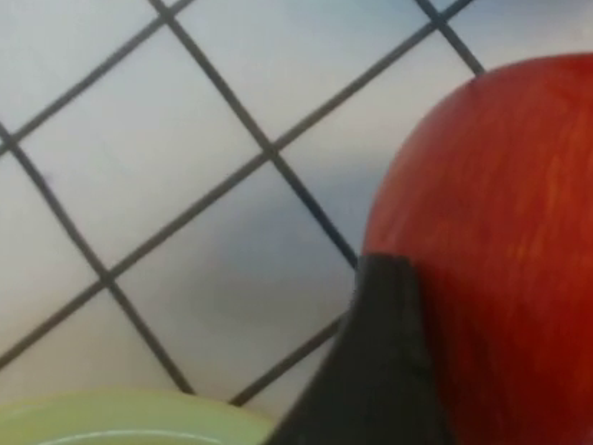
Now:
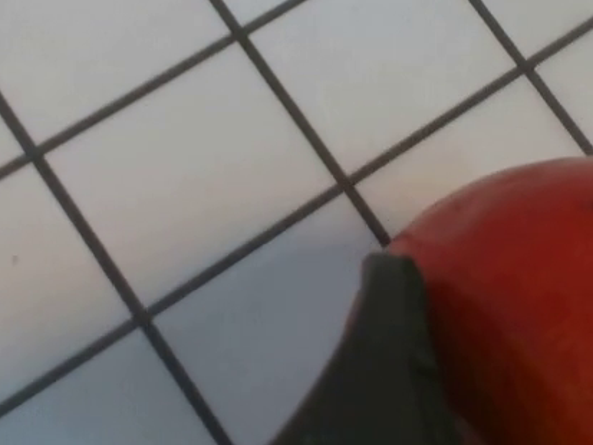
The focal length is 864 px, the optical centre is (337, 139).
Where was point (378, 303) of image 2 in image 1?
on the gripper
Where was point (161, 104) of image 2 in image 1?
out of view
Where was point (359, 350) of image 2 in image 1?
on the gripper
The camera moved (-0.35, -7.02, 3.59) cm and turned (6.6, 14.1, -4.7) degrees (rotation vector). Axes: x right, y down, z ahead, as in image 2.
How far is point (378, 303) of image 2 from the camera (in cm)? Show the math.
Same point in image 1: it moves with the camera, so can't triangulate
Depth by eye ≈ 9.6 cm
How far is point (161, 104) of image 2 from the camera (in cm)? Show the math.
Same point in image 1: out of view, so can't triangulate
Depth by eye ≈ 19.3 cm
